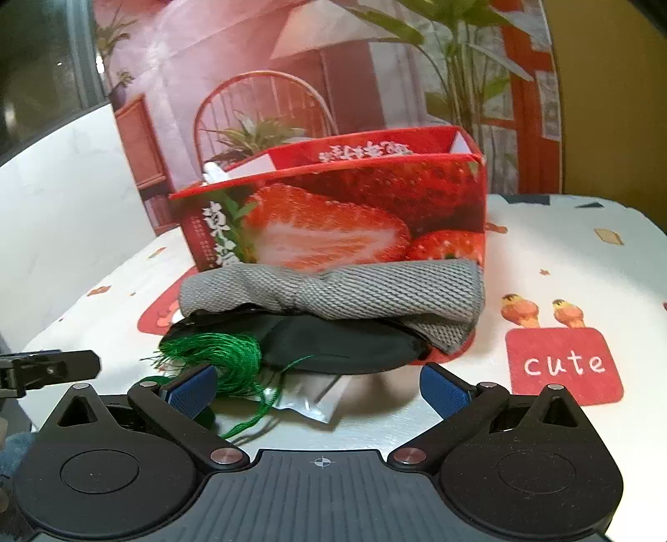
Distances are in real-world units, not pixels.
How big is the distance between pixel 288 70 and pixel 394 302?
644 millimetres

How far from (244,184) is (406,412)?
22.7 centimetres

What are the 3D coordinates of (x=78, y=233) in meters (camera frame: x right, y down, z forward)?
(-0.978, -0.229, 0.978)

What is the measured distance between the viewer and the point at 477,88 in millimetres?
475

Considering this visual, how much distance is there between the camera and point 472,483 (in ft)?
0.14

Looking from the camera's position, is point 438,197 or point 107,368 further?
point 107,368

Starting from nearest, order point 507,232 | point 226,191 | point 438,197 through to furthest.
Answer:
1. point 438,197
2. point 226,191
3. point 507,232

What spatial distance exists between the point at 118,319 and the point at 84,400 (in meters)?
0.38

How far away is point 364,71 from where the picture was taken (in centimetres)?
54.0

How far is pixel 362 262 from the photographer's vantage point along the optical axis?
0.27 m

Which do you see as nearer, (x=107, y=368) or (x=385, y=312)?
(x=385, y=312)

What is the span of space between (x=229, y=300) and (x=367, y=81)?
0.56 meters

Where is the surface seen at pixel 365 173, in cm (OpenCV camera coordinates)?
(3.5, -8.7, 22.0)

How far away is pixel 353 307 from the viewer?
23.5 cm

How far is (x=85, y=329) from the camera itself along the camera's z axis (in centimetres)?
37.5

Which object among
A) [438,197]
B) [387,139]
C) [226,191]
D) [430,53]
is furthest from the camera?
[430,53]

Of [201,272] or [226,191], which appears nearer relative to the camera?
[226,191]

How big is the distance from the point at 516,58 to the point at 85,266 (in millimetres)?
1551

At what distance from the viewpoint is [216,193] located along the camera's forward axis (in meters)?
0.28

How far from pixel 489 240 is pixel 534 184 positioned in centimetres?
36.7

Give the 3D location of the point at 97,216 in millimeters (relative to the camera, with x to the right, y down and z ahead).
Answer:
(-907, -301, 1017)

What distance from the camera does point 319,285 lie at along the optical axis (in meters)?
0.26

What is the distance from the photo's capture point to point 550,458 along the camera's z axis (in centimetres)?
4.4
